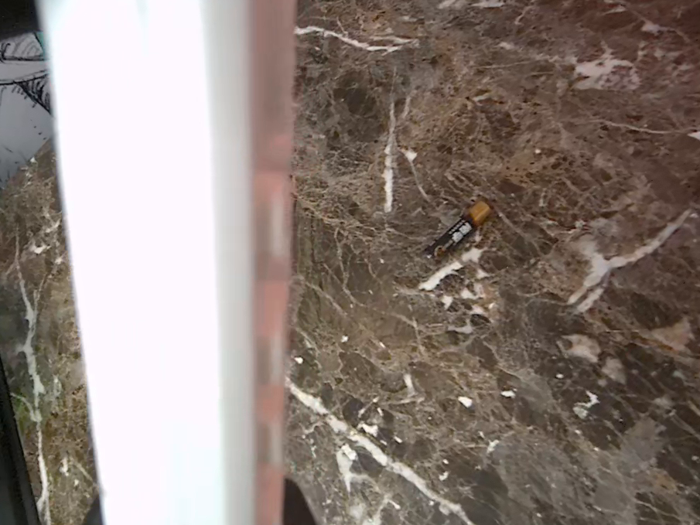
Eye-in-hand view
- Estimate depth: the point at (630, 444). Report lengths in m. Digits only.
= 0.286
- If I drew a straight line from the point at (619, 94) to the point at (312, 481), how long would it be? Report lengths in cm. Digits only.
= 27.2
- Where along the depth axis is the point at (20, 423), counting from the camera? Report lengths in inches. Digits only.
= 15.1
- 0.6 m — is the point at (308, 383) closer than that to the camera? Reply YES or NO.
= YES.
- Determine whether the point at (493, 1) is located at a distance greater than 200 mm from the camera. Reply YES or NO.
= YES.
